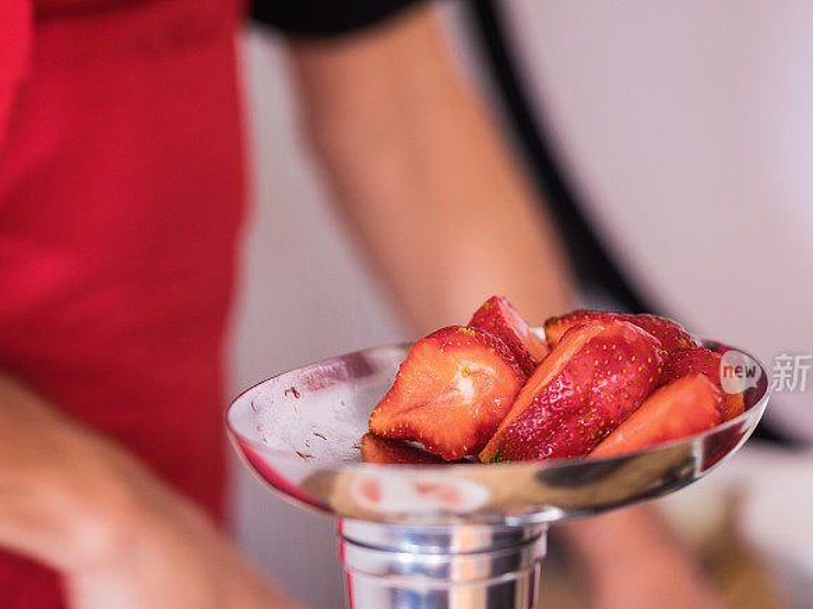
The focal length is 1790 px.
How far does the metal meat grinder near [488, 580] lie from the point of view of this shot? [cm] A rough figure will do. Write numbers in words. fifty-four centimetres
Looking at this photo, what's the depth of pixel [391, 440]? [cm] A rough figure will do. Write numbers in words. fifty-five centimetres
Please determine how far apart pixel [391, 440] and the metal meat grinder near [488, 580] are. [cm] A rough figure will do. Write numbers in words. five centimetres
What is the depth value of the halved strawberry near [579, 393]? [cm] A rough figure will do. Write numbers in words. fifty-four centimetres
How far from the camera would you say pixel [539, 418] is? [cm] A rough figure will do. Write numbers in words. fifty-four centimetres
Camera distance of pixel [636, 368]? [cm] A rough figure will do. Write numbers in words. fifty-five centimetres
